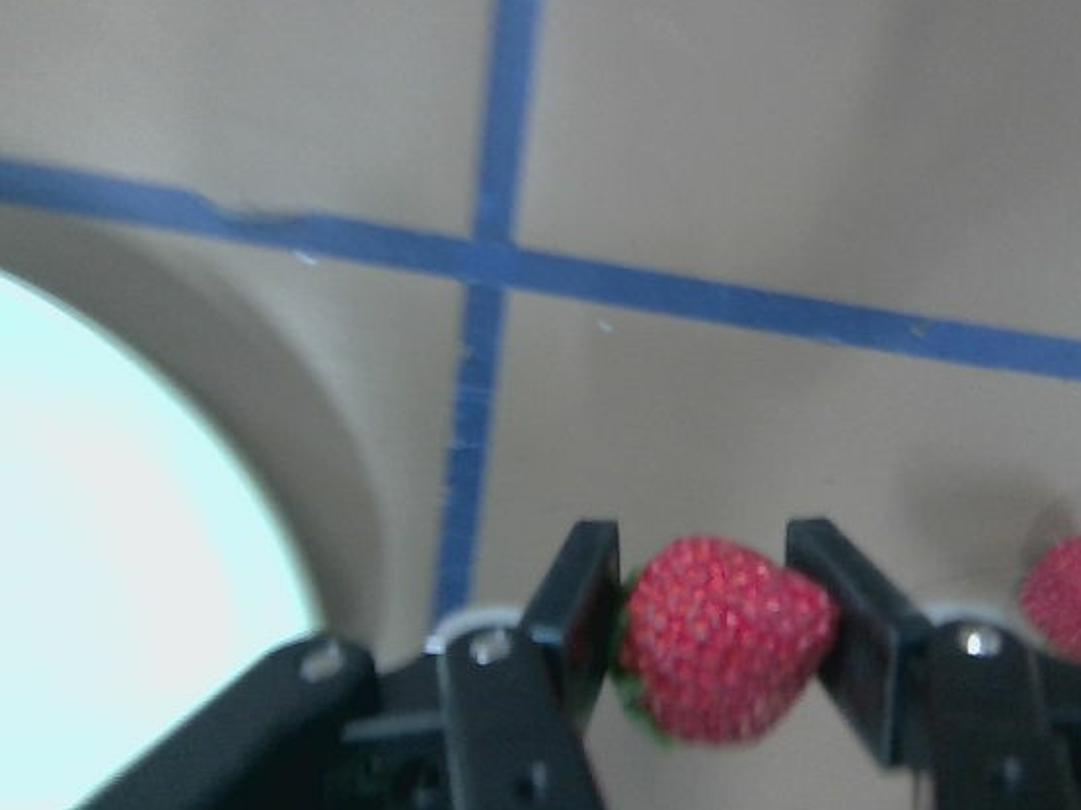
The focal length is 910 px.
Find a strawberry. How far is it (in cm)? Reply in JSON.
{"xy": [729, 631], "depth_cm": 13.1}
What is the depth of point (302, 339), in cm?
21.1
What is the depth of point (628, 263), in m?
0.207
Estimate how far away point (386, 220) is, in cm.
20.3
